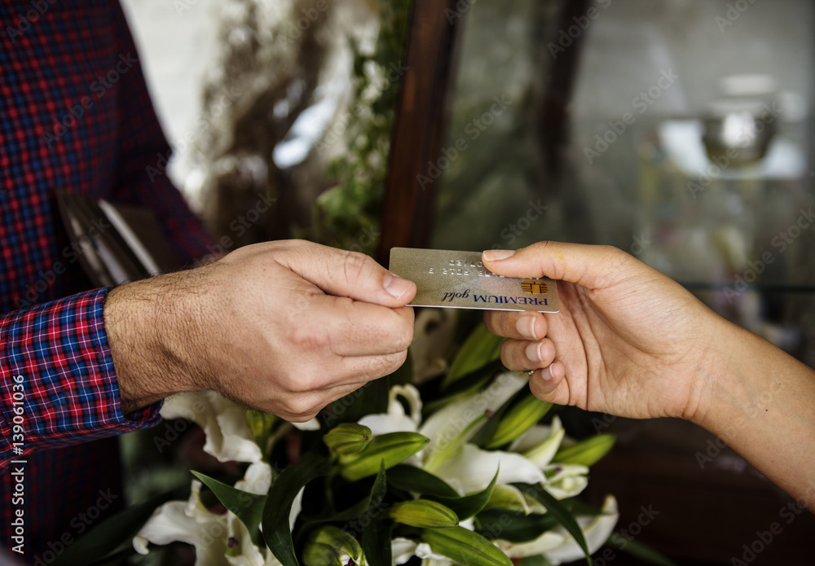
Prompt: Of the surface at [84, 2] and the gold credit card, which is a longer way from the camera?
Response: The farther one is the surface at [84, 2].

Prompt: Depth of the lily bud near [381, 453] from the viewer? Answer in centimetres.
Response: It's roughly 30.3 cm from the lens.

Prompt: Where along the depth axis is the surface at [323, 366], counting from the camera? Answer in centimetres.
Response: Looks like 28.0 cm.

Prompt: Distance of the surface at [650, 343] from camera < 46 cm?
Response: Yes.

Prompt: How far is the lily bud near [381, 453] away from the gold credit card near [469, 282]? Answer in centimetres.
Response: Approximately 9.0 cm.

